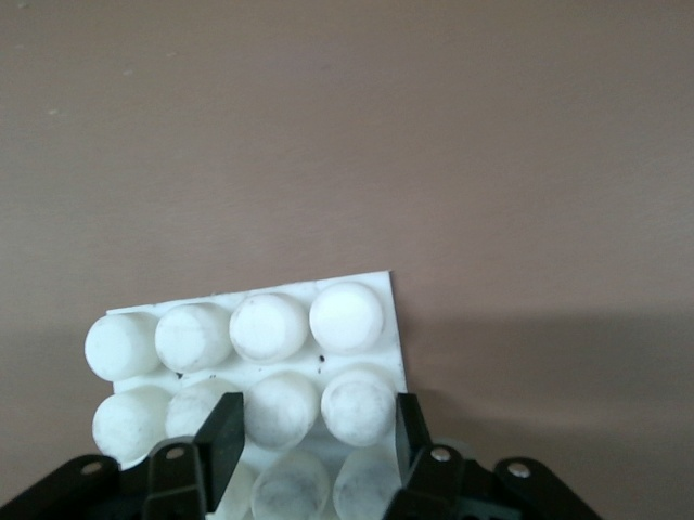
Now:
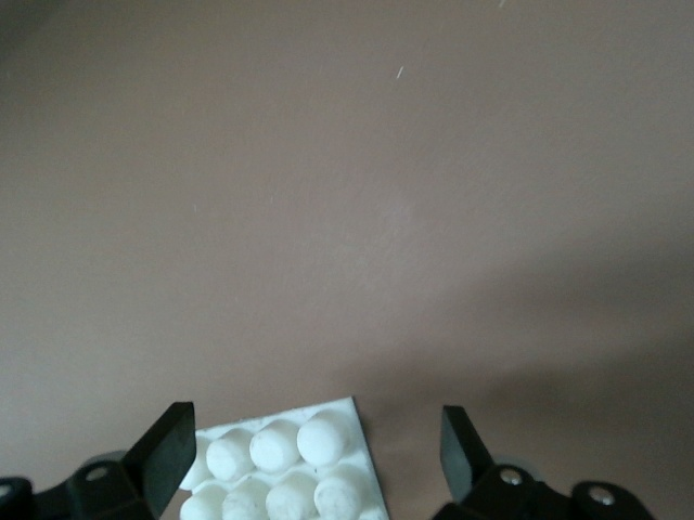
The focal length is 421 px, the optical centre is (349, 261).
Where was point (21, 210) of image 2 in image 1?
out of view
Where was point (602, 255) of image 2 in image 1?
[39, 385]
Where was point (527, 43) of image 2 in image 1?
[61, 164]
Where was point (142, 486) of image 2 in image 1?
on the gripper
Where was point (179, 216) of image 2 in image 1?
out of view
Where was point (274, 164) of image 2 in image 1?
out of view
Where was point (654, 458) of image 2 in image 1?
out of view
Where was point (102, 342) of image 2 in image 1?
out of view
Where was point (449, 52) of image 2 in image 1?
[4, 138]
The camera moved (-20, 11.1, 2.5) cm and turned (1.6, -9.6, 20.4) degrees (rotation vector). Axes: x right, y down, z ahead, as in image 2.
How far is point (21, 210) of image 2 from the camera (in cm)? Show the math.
Same point in image 1: out of view, so can't triangulate
Estimated depth ≈ 33.4 cm
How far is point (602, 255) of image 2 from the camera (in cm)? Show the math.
Same point in image 1: (39, 385)
Lens distortion: small
Without the rotation = (39, 385) rotated by (-1.6, 9.6, -20.4) degrees = (190, 467)
Disparity in x = 190 - 602 = -412 px
Pixels from centre = 190 - 349 = -159 px
Depth = (focal length × move right - pixels from centre × move ahead) / disparity = (421 × (-20) - (-159) × 2.5) / (-412) = (-8420 - (-397.5)) / (-412) = -8022.5 / (-412) = 19.5 cm
